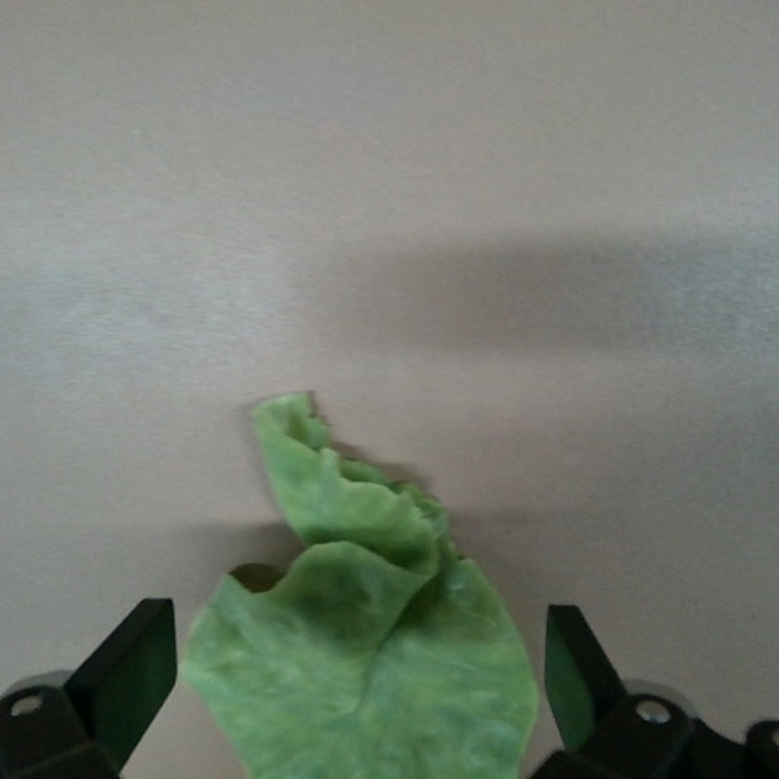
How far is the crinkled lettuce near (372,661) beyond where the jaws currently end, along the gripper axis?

Approximately 29 mm.

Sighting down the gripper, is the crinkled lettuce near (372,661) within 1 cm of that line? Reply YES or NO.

NO.

